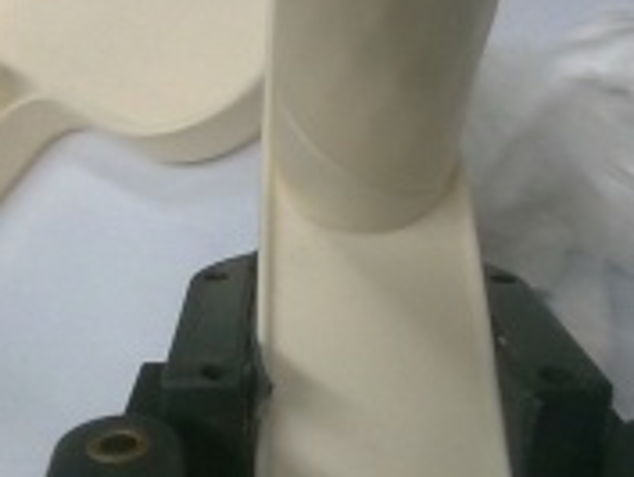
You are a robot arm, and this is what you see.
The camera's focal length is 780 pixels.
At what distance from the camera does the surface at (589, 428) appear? I'd say 0.077 m.
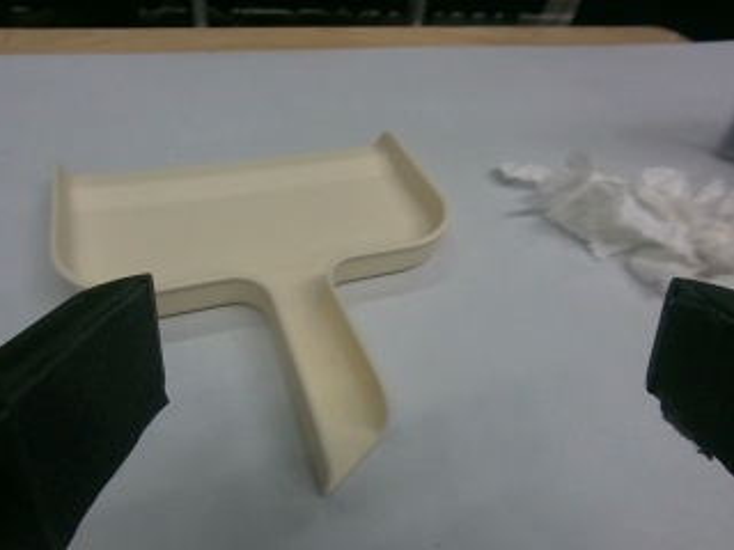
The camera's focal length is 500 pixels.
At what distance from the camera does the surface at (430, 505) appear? I'd say 0.161 m.
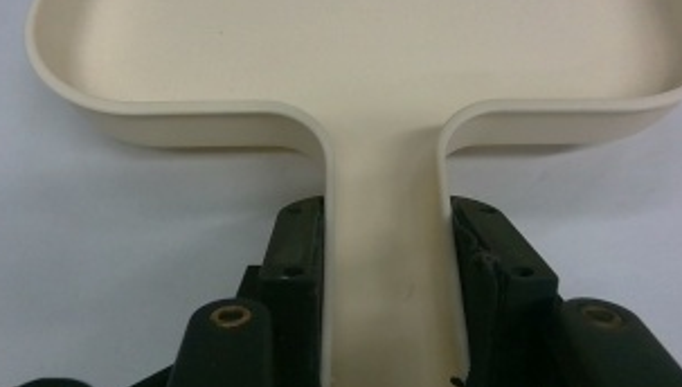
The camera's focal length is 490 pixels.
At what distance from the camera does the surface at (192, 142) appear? I'd say 0.113 m.
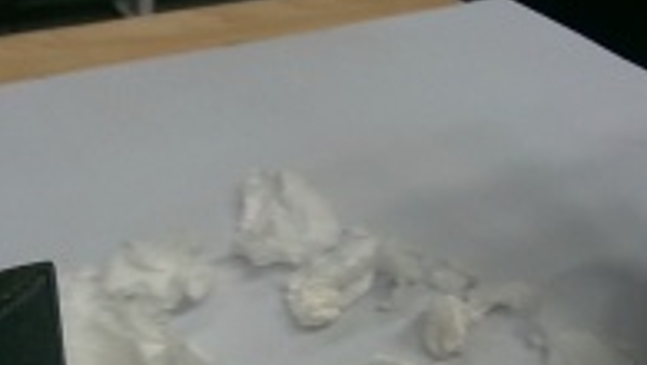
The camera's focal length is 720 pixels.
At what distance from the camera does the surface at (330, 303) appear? I'd say 0.288 m.
